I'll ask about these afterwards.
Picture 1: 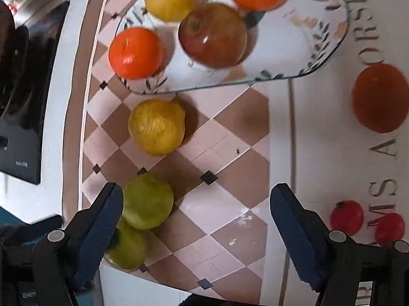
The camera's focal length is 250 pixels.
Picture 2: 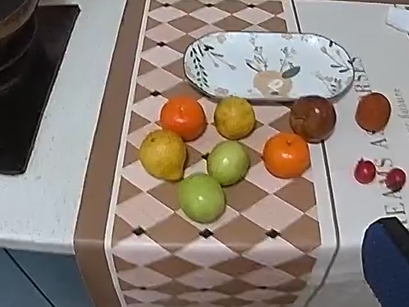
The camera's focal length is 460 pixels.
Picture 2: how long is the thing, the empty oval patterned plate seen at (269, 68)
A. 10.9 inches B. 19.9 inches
A. 10.9 inches
